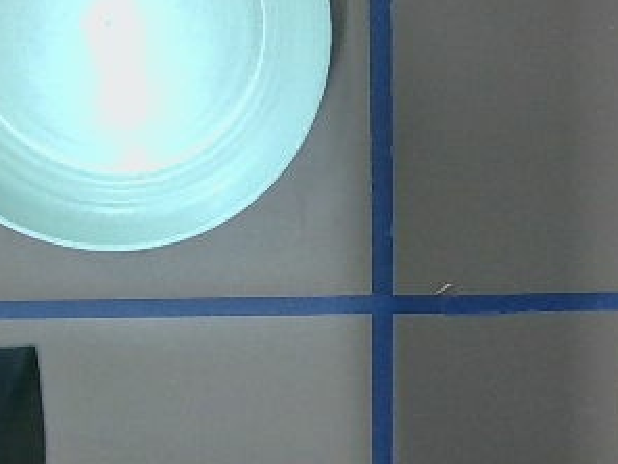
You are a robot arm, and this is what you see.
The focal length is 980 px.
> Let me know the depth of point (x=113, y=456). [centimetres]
51.1 cm.
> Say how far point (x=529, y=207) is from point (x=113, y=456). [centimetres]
24.4 cm.
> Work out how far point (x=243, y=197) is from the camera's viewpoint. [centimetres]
43.0 cm.
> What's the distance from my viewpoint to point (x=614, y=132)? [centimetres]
43.9 cm.
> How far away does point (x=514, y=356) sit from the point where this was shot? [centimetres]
48.3 cm.
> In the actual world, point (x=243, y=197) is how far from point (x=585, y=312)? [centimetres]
17.3 cm.
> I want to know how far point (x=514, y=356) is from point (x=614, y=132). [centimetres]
11.9 cm.
